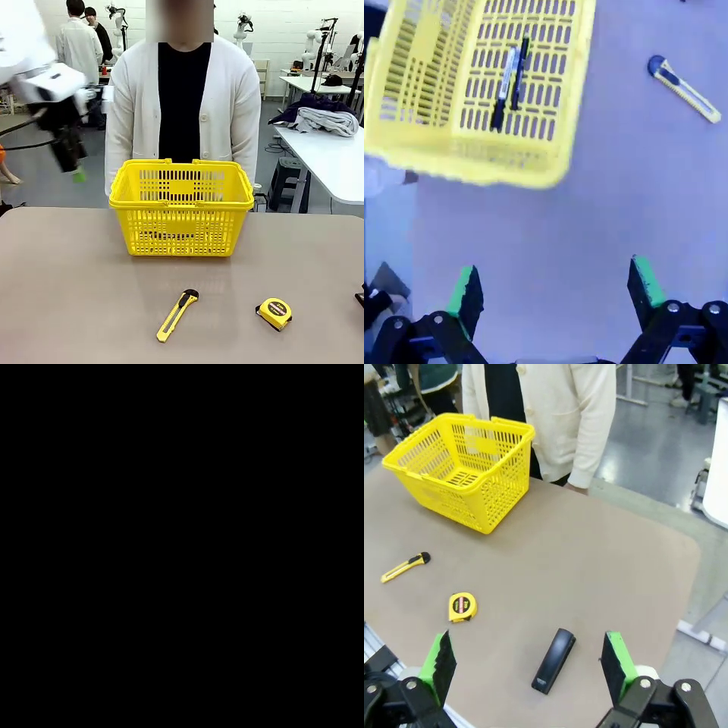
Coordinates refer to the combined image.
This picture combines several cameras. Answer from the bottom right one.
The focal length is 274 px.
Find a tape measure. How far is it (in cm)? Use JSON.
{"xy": [462, 606], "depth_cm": 54.7}
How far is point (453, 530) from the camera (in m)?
0.705
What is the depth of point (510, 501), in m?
0.671
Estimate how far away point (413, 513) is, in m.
0.774
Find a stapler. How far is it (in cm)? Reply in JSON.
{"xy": [554, 660], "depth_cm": 43.3}
